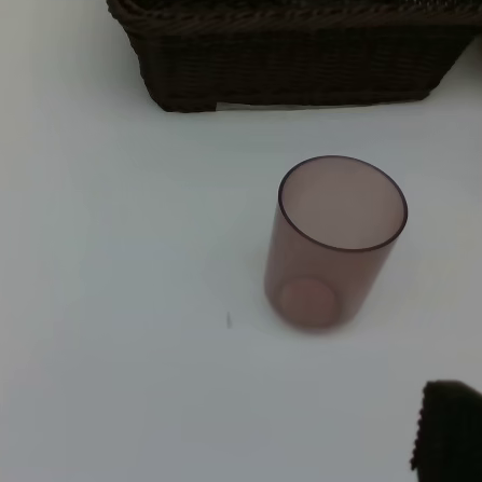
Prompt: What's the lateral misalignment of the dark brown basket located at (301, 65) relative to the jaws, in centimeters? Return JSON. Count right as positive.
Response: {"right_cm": 9}

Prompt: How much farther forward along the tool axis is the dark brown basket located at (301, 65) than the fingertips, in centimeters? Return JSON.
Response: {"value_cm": 41}

